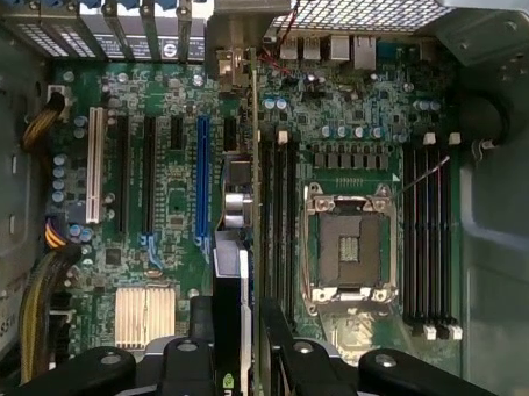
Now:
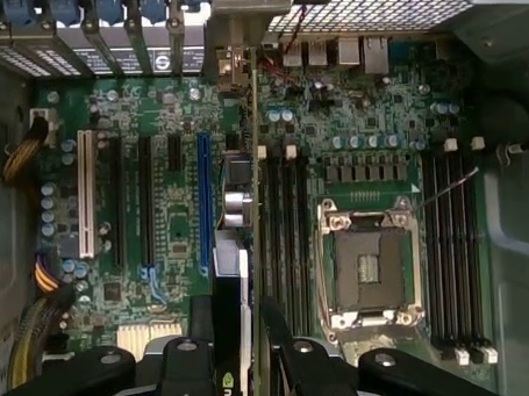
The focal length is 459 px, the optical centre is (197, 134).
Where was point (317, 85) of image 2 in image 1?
[310, 77]
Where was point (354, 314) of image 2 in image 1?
[333, 289]
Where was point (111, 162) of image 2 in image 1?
[118, 138]
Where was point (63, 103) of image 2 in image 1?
[77, 83]
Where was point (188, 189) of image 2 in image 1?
[188, 167]
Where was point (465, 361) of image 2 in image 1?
[432, 336]
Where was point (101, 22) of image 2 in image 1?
[119, 6]
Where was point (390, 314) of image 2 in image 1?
[366, 291]
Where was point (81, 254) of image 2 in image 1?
[87, 220]
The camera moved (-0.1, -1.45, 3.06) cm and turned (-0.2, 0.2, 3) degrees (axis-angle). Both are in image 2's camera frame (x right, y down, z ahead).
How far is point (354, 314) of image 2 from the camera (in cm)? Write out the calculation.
Match in image 1: (333, 289)
Lens distortion: small
Corrected for the turn = (333, 289) rotated by (0.2, -0.2, -3) degrees = (339, 280)
Shift in y = 280 - 314 = -34 px
Pixels from centre = 280 - 134 = 146 px
Depth = (focal length × move down - pixels from centre × move ahead) / shift = (459 × (-1.45) - 146 × 3.06) / (-34) = (-665.55 - 446.76) / (-34) = -1112.31 / (-34) = 32.7 cm
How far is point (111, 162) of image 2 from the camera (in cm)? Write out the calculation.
Match in image 1: (118, 138)
Lens distortion: small
Corrected for the turn = (118, 138) rotated by (0.2, -0.2, -3) degrees = (117, 141)
Shift in y = 141 - 162 = -21 px
Pixels from centre = 141 - 134 = 7 px
Depth = (focal length × move down - pixels from centre × move ahead) / shift = (459 × (-1.45) - 7 × 3.06) / (-21) = (-665.55 - 21.42) / (-21) = -686.97 / (-21) = 32.7 cm
